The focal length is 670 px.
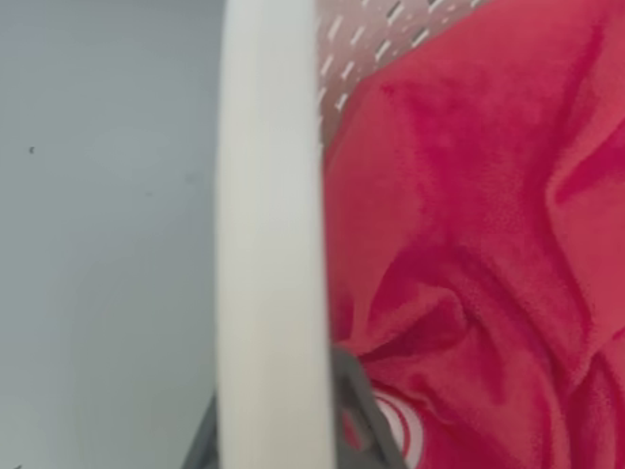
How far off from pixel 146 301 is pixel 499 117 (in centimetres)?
12.7

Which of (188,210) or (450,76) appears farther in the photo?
(188,210)

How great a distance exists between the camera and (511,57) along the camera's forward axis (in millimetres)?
164

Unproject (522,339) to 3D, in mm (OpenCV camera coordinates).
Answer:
(51, 26, 163)

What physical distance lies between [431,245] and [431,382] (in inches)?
1.36

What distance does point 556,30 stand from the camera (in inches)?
6.33

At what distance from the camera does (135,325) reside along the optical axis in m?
0.222

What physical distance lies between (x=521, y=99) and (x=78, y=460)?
0.172 metres

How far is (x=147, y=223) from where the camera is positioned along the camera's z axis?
0.227 meters

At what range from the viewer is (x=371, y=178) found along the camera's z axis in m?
0.163

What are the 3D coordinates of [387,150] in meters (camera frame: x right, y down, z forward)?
(0.018, -0.020, 0.163)

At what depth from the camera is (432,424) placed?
168 mm

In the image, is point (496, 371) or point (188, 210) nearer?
point (496, 371)

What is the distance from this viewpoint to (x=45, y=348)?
21.7 cm

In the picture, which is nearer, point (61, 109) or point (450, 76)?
point (450, 76)

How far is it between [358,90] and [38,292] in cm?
12.5

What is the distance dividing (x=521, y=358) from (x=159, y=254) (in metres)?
0.123

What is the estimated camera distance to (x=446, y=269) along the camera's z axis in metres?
0.173

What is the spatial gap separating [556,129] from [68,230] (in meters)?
0.155

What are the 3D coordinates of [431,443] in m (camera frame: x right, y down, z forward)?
(0.029, 0.053, 0.166)

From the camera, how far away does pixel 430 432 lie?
0.167m
